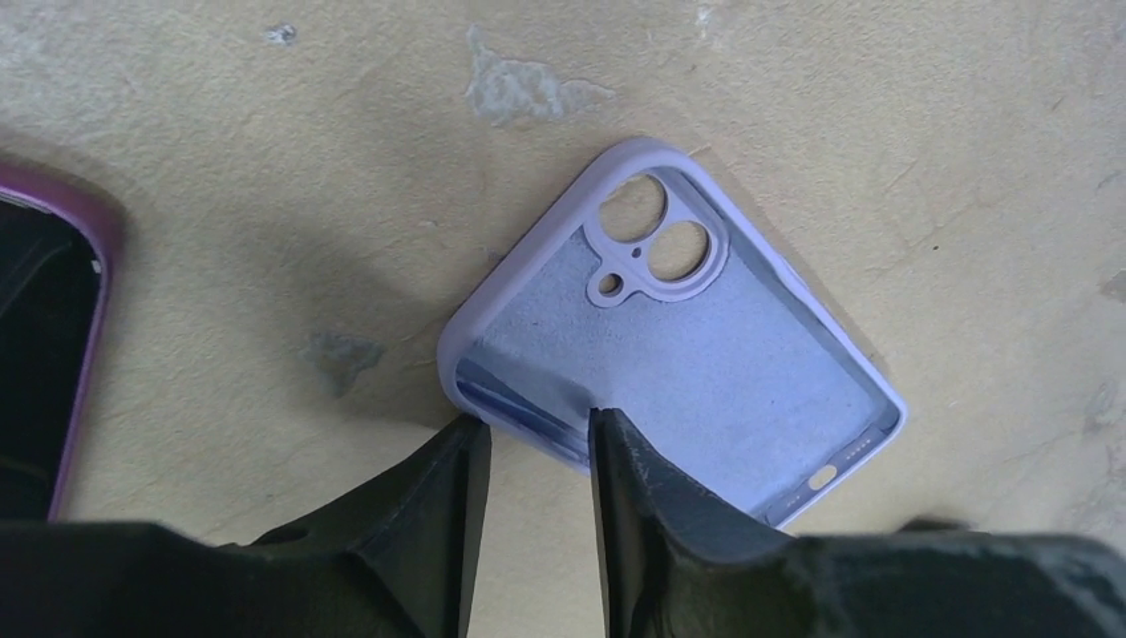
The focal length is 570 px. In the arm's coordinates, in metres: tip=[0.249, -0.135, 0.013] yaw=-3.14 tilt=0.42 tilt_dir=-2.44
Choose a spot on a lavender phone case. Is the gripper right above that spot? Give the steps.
Lavender phone case: pixel (713, 351)
Going straight down, the gripper lands at: (541, 420)
Error right in the image ≈ 0.049 m
Error up in the image ≈ 0.011 m
Image right, in the arm's axes = (cos(yaw), sin(yaw)) = (cos(-3.14), sin(-3.14)) = (-1.000, -0.002)
Image up, in the arm's axes = (-sin(yaw), cos(yaw)) = (0.002, -1.000)
Move = error right × image right + error up × image up = 0.049 × (-1.000, -0.002) + 0.011 × (0.002, -1.000) = (-0.049, -0.011) m
Goal = tip + move = (0.249, -0.135) + (-0.049, -0.011) = (0.200, -0.146) m
Distance to move = √((-0.049)² + (-0.011)²) = 0.050 m
Lined up (within 0.02 m)? 0.050 ≥ 0.02, so no
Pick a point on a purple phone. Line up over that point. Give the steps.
Purple phone: pixel (60, 226)
Going straight down, the gripper lands at: (541, 420)
Error right in the image ≈ -0.078 m
Error up in the image ≈ 0.065 m
Image right, in the arm's axes = (cos(yaw), sin(yaw)) = (cos(-3.14), sin(-3.14)) = (-1.000, -0.002)
Image up, in the arm's axes = (-sin(yaw), cos(yaw)) = (0.002, -1.000)
Move = error right × image right + error up × image up = -0.078 × (-1.000, -0.002) + 0.065 × (0.002, -1.000) = (0.078, -0.065) m
Goal = tip + move = (0.249, -0.135) + (0.078, -0.065) = (0.327, -0.200) m
Distance to move = √(0.078² + (-0.065)²) = 0.102 m
Lined up before the move (within 0.02 m)? 0.102 ≥ 0.02, so no
